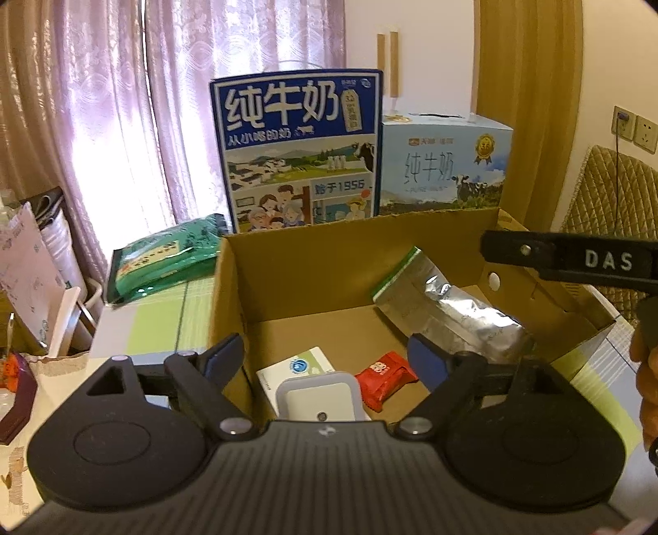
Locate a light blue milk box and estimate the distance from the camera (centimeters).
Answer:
(443, 160), 44.9 centimeters

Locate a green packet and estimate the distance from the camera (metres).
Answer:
[164, 260], 0.404 metres

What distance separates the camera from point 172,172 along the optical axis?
117.1 cm

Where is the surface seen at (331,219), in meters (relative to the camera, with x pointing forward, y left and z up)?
(0.465, -0.007, 0.064)

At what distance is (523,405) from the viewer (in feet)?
0.190

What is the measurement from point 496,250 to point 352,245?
19.1 centimetres

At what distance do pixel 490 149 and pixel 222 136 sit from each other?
0.434m

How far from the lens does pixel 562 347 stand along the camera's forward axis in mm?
240

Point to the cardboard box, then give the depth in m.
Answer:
[230,288], 0.263 m

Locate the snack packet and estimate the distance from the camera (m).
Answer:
(386, 381), 0.280 m

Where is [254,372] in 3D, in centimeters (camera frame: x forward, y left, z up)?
(30.9, 7.9, -11.9)

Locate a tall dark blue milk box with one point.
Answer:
(296, 152)

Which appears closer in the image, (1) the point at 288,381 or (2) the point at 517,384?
(2) the point at 517,384

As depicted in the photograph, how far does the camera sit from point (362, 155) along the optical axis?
0.415 m

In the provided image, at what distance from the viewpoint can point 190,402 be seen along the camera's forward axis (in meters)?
0.067

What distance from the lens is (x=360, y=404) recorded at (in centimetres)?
20.5

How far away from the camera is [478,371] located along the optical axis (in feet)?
0.268

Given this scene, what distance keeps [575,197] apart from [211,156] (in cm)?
139.3

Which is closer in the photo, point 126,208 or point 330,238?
point 330,238

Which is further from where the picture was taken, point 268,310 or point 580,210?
point 580,210

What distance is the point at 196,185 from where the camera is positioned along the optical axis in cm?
125.0

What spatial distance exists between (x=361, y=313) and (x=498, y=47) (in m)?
0.649

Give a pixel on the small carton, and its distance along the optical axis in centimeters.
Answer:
[294, 365], 29.3 centimeters
